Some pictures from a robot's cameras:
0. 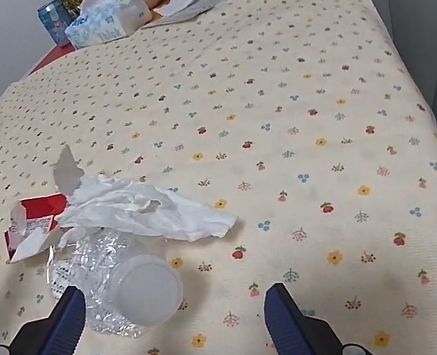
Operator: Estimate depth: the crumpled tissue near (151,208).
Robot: about 19.9 cm
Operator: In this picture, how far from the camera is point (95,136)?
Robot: about 32.0 cm
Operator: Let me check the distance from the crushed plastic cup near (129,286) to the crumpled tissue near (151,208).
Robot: about 7.2 cm
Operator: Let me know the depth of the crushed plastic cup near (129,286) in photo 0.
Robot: about 13.3 cm
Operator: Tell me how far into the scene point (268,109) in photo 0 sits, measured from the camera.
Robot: about 26.3 cm
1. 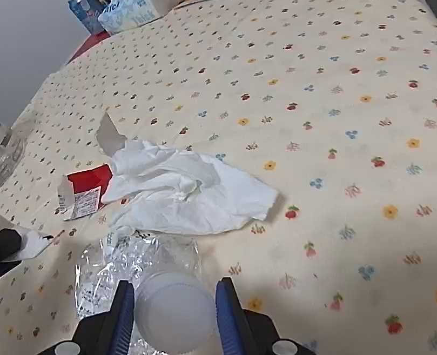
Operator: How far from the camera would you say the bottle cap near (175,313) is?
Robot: about 11.0 cm
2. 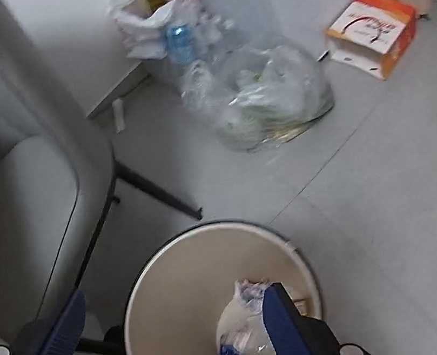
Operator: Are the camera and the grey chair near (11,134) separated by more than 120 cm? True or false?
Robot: false
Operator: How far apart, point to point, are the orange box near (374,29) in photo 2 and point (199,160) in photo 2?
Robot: about 67.1 cm
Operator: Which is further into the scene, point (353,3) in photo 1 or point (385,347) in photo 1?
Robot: point (353,3) in photo 1
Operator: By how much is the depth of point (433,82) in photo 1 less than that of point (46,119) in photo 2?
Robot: 22.3 cm
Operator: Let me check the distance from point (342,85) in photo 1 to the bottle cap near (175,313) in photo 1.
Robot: about 19.0 cm
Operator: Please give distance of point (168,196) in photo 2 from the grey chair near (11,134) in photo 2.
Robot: about 40.5 cm
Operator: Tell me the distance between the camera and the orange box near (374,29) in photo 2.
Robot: about 83.1 cm
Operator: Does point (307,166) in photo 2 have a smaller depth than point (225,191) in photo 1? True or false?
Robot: false
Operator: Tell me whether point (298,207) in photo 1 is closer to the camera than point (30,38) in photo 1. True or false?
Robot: true
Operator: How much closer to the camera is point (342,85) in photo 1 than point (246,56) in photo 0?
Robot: 11.6 cm
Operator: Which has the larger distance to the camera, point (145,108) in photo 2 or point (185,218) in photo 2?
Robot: point (145,108) in photo 2
